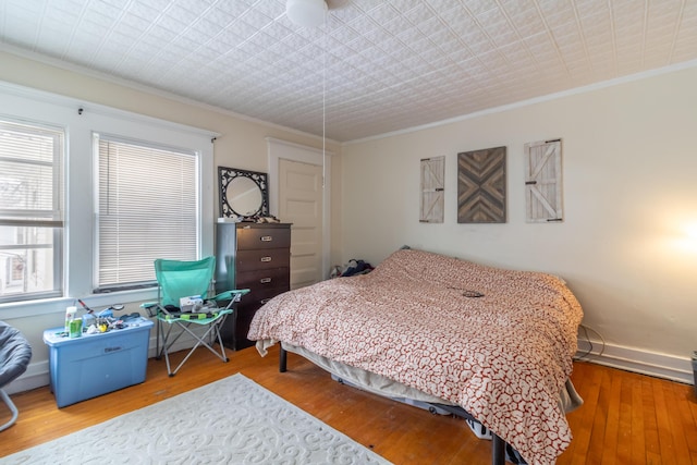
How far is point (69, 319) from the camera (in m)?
2.283
